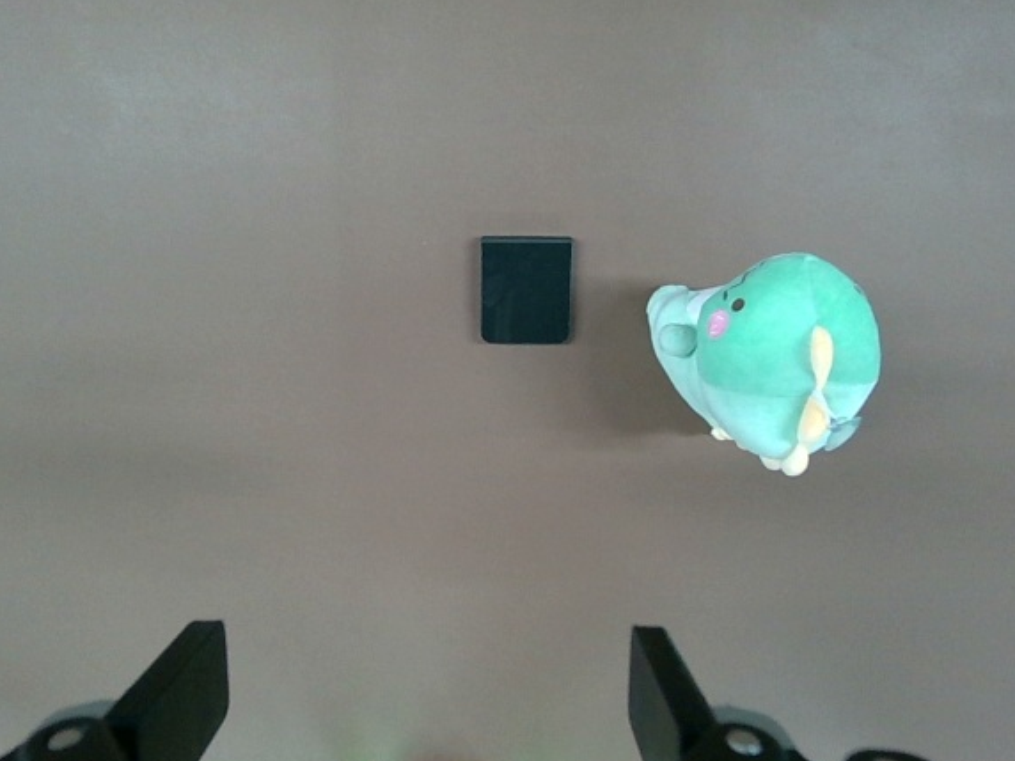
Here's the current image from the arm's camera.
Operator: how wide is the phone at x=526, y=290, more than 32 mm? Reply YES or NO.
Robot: YES
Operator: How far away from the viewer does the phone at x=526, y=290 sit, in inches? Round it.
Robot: Approximately 22 in.
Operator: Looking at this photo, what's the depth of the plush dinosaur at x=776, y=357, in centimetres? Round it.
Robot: The depth is 39 cm.
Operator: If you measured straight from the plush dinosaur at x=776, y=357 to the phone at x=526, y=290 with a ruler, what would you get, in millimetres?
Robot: The distance is about 223 mm.
